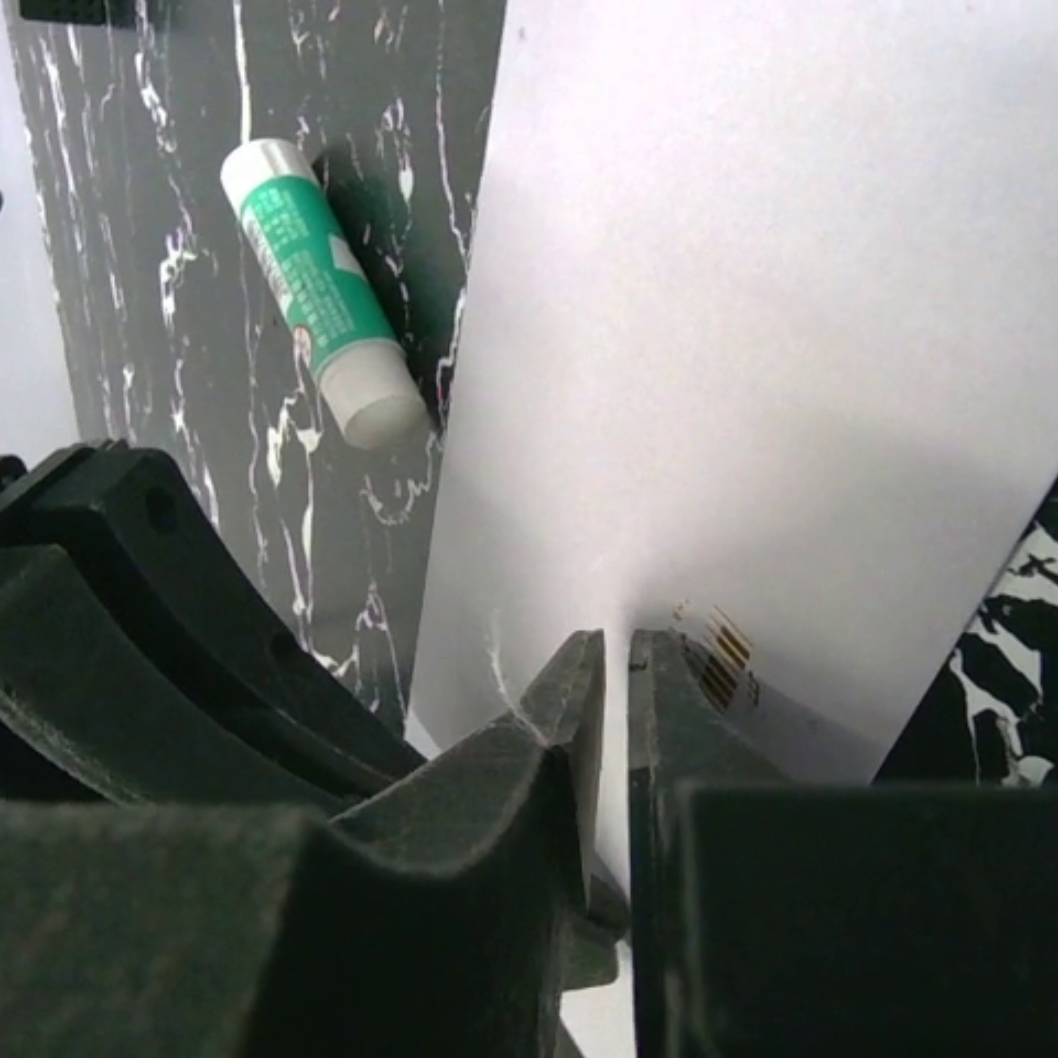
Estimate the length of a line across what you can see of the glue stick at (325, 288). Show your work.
Real size ≈ 1.8 cm
Edge pixels: (282, 310), (361, 271)
Size in pixels = √((361 − 282)² + (310 − 271)²) = 88 px
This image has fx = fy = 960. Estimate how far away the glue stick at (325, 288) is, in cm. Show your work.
Distance from the camera = focal length × real size ÷ size in pixels = 960 × 1.8 ÷ 88 = 19.6 cm
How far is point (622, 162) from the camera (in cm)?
13.5
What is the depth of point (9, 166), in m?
0.540
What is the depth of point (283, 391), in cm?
27.2
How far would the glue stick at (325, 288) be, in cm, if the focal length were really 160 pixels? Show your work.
Distance from the camera = focal length × real size ÷ size in pixels = 160 × 1.8 ÷ 88 = 3.3 cm
